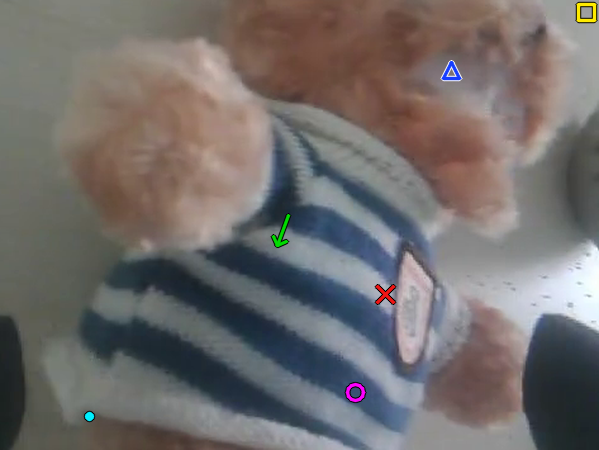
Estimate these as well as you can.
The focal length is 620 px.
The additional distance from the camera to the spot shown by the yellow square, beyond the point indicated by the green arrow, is twenty-nine centimetres.
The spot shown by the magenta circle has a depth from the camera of seventeen centimetres.
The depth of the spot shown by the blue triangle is twenty centimetres.
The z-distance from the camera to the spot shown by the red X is eighteen centimetres.
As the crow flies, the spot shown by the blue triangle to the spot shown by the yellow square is thirty-two centimetres.
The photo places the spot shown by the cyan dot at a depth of sixteen centimetres.
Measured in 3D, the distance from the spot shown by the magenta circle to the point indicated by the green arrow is five centimetres.
